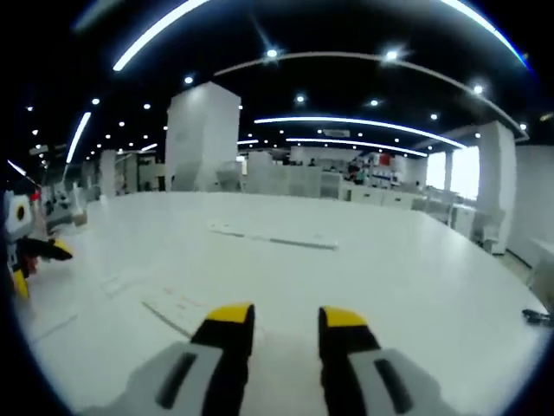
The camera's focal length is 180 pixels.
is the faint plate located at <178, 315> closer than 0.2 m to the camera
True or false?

True.

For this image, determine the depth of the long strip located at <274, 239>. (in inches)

13.0 in.

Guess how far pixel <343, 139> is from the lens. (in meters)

4.952 m.

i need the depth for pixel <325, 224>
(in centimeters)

42.6 cm.

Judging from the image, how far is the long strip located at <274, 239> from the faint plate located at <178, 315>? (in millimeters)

219 mm.

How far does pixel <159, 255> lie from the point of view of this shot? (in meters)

0.240 m.

